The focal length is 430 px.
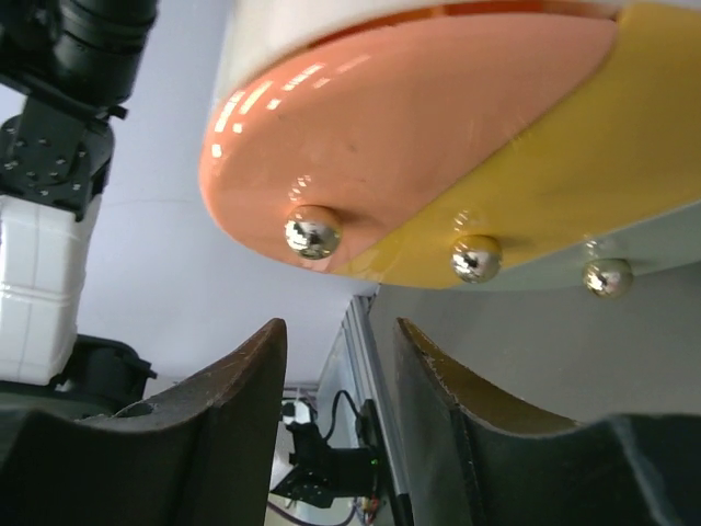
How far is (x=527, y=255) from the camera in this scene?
0.210 metres

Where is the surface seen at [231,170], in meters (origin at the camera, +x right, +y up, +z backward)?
(-0.041, 0.033, -0.148)

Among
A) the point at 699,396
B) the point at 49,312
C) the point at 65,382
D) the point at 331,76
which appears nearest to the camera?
the point at 331,76

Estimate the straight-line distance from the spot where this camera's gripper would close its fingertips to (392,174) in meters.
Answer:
0.054

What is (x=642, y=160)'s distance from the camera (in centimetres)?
12.3

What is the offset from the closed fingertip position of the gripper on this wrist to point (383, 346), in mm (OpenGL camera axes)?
(53, -99, -489)

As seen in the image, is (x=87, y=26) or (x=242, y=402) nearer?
(x=242, y=402)

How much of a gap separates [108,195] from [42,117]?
35.7 cm

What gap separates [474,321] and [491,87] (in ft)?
1.145

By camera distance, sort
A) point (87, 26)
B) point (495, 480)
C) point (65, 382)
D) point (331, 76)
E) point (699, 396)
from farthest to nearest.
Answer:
1. point (65, 382)
2. point (87, 26)
3. point (699, 396)
4. point (331, 76)
5. point (495, 480)

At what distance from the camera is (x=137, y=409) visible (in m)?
0.073

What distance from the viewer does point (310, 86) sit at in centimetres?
10.8

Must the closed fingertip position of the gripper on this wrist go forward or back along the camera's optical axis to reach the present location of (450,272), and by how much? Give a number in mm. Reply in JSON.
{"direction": "forward", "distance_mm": 98}

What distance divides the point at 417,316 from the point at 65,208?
0.389m

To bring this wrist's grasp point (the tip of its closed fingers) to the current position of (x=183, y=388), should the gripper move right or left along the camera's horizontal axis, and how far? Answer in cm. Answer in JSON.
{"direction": "left", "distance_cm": 3.0}

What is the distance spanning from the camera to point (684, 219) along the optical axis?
0.157 m

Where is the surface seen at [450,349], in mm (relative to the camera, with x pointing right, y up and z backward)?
(108, -88, -461)

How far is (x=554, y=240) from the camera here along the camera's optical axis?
7.39 inches

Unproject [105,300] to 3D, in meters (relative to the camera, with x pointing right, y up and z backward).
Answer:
(-0.415, -0.058, -0.722)

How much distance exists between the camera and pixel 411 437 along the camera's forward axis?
0.107m

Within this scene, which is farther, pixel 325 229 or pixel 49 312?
pixel 49 312

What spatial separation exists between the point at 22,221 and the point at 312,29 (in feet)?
1.047

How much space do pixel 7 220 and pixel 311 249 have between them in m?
0.278

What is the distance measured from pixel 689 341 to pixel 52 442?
0.934 feet

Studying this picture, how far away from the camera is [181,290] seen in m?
0.739

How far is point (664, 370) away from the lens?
0.239 m

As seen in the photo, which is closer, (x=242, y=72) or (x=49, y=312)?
(x=242, y=72)
